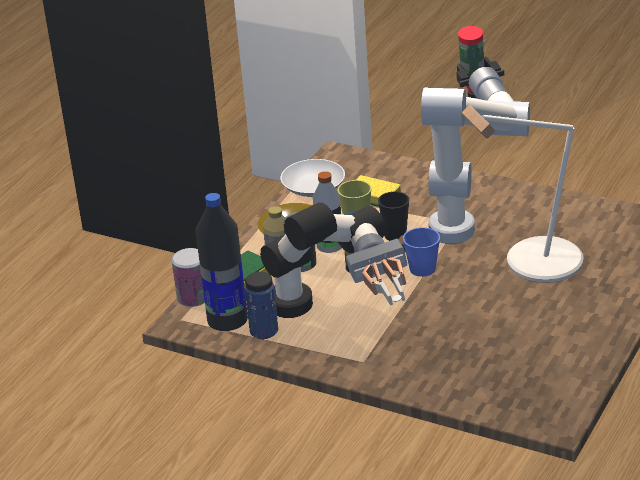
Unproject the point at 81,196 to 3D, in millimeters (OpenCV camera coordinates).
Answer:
(-749, -137, 5232)

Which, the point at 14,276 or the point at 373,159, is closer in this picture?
the point at 373,159

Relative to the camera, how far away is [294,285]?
3550 millimetres

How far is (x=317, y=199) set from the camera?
3703 mm

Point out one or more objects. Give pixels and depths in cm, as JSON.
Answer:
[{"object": "bottle", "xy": [221, 267], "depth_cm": 345.8}]

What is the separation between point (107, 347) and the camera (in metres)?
4.791

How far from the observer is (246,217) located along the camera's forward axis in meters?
5.316

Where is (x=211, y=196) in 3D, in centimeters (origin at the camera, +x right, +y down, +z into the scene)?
(-22.2, -8.9, 341.5)

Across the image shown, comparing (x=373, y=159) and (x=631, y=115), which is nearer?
(x=373, y=159)

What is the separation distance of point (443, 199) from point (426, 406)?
0.603 metres

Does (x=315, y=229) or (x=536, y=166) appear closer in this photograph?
(x=315, y=229)

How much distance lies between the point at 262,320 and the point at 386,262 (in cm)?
32.3

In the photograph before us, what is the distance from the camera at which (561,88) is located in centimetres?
587.8

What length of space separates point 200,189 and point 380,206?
132.5 centimetres

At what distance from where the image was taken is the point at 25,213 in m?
5.426

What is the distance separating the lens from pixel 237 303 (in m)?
3.522

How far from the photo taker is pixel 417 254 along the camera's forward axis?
142.71 inches

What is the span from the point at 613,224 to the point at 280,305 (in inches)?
31.76
